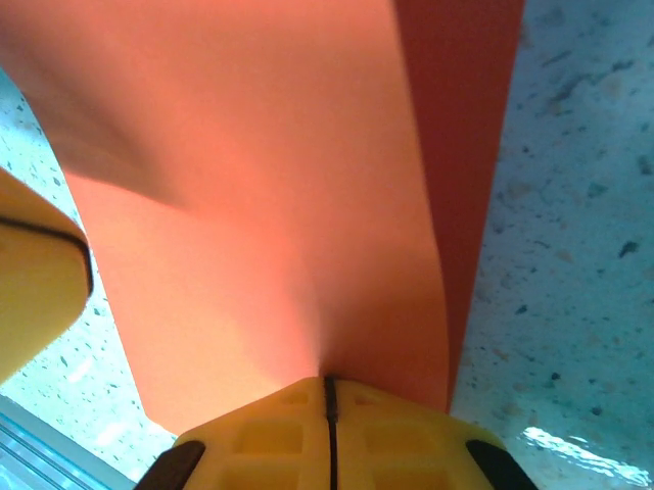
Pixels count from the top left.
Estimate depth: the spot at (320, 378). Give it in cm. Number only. 8.7
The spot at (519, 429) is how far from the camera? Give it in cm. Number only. 7.4
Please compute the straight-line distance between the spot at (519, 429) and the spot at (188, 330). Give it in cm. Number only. 8.0
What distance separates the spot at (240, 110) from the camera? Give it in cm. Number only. 6.7
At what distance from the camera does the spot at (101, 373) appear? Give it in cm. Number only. 14.6
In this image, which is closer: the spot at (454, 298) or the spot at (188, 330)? spot at (454, 298)
